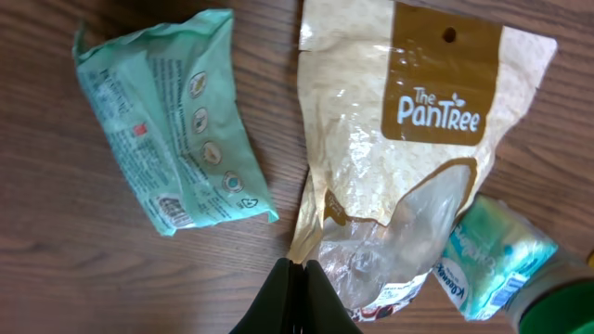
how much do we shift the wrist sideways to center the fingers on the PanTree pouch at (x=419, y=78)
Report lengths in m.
Right: 0.062 m.
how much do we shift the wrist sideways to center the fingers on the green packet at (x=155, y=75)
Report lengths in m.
Left: 0.061 m.
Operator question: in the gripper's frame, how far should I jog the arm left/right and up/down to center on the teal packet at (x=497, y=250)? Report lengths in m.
Right: 0.122 m, down: 0.053 m.
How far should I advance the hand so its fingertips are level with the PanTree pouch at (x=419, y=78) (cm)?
Approx. 8.5 cm.
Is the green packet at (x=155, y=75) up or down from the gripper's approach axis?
Up.
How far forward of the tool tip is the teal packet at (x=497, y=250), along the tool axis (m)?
Approx. 0.071 m.
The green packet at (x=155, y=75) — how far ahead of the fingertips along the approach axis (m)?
Approx. 0.064 m.
